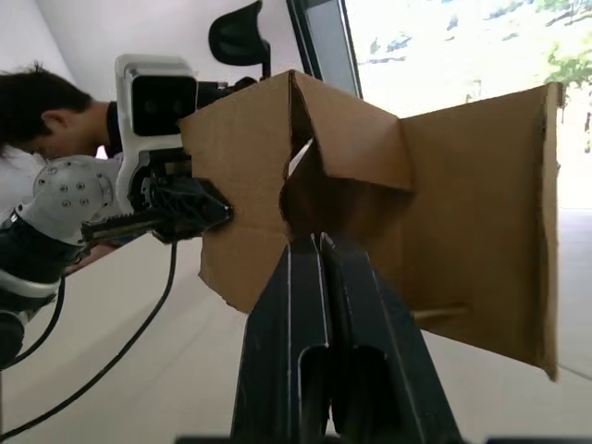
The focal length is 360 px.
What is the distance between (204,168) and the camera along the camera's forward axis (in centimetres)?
18.5

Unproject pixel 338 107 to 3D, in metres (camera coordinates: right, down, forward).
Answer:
(0.014, -0.037, 0.119)

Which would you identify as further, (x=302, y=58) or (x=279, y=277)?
(x=302, y=58)

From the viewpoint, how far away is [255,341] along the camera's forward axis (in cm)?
6.2

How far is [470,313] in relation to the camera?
0.114 meters

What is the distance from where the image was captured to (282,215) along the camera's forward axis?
11.9 cm

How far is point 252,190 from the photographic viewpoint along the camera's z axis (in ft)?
0.443

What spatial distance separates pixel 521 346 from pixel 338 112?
0.089m

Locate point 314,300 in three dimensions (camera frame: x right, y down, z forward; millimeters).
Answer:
(3, 15, 67)

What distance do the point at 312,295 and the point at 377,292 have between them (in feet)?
0.041

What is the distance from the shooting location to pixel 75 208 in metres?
0.260

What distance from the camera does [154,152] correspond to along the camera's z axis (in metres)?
0.212

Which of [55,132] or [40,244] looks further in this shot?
[55,132]

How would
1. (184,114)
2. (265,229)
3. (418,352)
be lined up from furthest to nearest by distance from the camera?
(184,114) → (265,229) → (418,352)

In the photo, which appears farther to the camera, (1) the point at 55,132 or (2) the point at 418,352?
(1) the point at 55,132

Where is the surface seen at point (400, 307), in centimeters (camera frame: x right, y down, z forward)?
(2.0, 1.6, 6.7)

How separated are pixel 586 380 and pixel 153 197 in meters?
0.292

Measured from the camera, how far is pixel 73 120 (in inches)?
35.47

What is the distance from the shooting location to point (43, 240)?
0.260 meters

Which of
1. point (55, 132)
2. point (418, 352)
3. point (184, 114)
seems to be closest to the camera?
point (418, 352)

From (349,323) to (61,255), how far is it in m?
0.283
